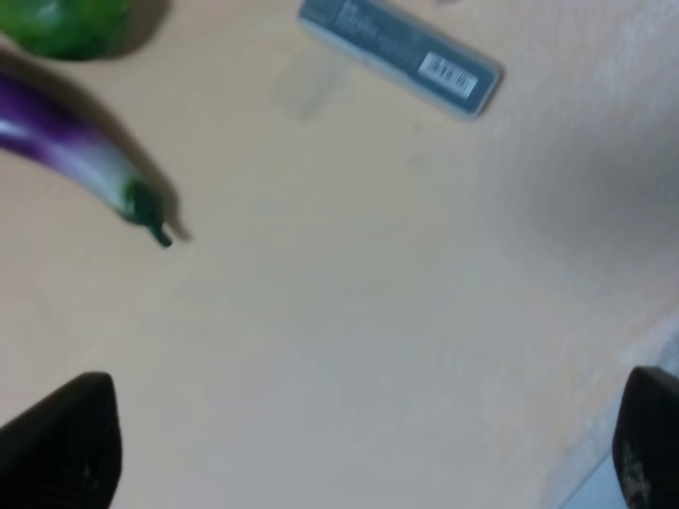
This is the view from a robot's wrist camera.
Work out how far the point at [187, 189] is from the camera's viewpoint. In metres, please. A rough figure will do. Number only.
0.41
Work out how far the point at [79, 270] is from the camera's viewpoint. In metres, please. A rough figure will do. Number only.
0.41
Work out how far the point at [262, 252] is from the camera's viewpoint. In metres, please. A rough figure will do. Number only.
0.41
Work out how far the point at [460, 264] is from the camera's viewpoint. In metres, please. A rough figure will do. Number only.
0.40
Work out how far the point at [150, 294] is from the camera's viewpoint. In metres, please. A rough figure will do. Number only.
0.41
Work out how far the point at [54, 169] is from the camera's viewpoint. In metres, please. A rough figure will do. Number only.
0.38
